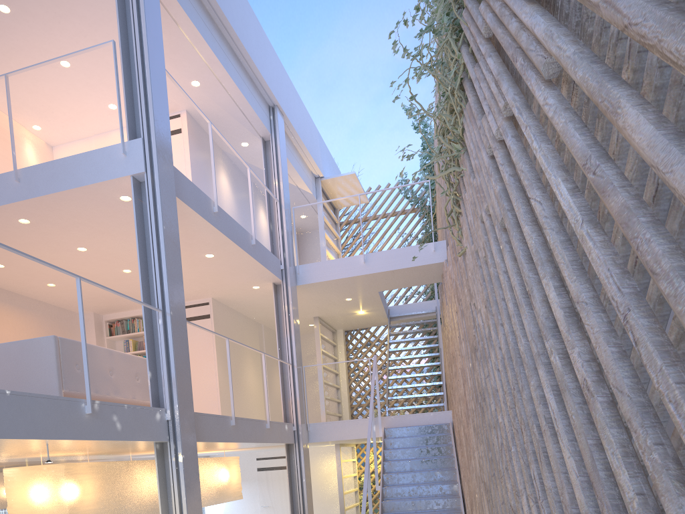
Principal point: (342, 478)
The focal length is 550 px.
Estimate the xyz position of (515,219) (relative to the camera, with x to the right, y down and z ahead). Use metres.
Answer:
(0.40, -0.61, 1.29)

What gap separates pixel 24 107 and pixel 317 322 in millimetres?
2876

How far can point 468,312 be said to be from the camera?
241 centimetres

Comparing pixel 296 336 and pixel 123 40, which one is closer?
pixel 123 40

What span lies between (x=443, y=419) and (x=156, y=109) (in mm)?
2760

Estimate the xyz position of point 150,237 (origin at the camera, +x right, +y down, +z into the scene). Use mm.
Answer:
(-954, -1196, 2732)

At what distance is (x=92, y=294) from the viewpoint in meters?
4.48

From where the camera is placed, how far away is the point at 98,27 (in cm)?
326

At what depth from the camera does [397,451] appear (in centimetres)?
413

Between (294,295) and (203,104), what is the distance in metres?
1.47

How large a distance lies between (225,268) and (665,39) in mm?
4017

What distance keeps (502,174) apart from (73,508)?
9.38 ft

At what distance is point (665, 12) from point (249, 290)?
4.49 metres

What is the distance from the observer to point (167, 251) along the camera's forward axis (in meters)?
2.73

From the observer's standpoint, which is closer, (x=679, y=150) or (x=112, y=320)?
(x=679, y=150)

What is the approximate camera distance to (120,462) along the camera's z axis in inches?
143

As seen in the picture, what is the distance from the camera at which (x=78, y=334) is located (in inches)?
195

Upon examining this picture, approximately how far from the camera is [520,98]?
44.5 inches

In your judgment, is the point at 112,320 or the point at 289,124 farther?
the point at 112,320

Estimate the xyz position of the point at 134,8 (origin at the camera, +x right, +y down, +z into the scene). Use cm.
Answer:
(-101, -229, 268)

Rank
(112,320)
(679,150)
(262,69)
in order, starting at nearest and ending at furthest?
(679,150), (262,69), (112,320)

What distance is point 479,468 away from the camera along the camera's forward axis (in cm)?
246

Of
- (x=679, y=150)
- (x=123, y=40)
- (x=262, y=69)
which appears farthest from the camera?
(x=262, y=69)
